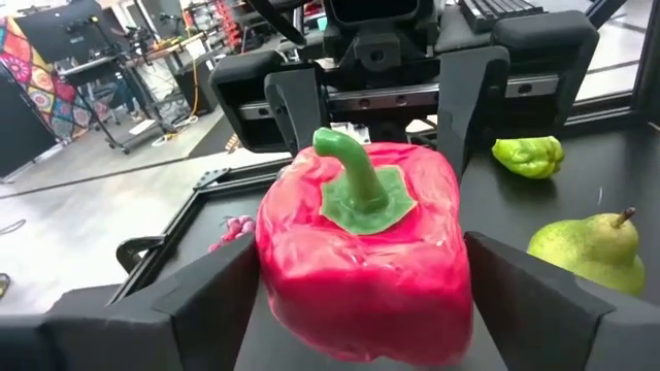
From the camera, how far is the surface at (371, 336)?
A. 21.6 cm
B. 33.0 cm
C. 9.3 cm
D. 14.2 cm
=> C
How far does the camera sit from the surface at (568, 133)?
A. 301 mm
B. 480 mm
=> B
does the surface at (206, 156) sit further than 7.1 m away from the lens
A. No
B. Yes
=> A
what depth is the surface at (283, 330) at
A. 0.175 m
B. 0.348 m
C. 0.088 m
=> B
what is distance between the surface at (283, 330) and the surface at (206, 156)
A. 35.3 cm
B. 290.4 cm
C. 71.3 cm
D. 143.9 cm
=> B
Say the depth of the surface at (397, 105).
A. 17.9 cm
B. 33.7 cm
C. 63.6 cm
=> A
